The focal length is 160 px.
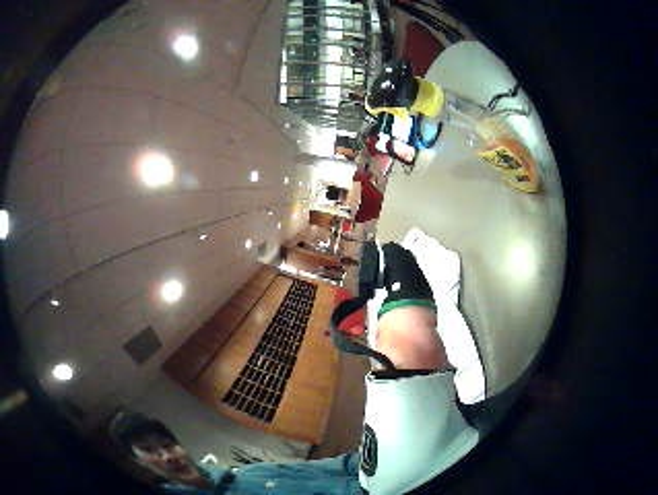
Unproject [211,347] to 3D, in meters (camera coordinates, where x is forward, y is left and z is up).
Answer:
(2.264, 2.162, -2.057)

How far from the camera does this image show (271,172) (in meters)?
3.67

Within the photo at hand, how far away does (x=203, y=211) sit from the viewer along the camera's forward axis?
75.61 inches

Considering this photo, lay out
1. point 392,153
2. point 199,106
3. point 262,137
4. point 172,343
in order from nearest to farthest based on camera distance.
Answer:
point 392,153 < point 199,106 < point 172,343 < point 262,137

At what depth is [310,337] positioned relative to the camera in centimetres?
303.4

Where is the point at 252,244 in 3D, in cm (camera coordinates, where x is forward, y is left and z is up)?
(393.5, 201.3, 6.8)

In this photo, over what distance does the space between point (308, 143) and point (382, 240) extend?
20.141ft

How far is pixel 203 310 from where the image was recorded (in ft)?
8.18

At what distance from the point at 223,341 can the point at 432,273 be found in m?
3.65

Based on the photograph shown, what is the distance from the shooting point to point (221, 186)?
2.17 metres

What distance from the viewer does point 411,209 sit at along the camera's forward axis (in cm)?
49.3

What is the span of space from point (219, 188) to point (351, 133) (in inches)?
190.88

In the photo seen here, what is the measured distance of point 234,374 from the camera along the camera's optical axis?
204.5cm

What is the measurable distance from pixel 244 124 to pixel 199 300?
11.338 feet

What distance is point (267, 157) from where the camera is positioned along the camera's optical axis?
3250mm

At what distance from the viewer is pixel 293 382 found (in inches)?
85.89

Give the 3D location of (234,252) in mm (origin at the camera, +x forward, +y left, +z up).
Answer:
(3169, 2101, -141)

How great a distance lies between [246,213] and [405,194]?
3428 millimetres

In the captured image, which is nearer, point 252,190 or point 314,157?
point 252,190

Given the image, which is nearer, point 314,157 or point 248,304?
point 248,304

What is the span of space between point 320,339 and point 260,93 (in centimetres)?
514.8

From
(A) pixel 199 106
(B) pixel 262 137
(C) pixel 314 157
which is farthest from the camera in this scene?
(C) pixel 314 157

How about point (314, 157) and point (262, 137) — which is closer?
point (262, 137)
